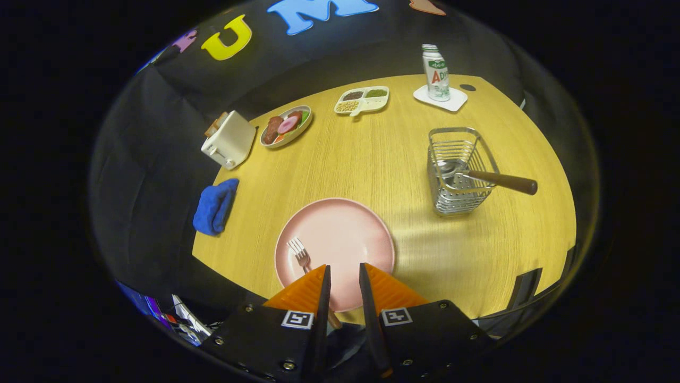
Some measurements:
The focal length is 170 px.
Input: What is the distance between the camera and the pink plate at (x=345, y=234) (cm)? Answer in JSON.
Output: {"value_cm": 26}
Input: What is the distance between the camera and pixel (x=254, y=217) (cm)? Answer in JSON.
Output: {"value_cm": 37}
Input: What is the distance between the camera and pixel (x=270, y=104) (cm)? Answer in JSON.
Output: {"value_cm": 71}
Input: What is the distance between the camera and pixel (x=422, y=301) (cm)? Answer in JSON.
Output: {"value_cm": 8}
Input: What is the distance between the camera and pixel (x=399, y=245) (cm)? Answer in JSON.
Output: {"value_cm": 22}
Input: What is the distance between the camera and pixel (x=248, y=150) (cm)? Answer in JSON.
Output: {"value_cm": 54}
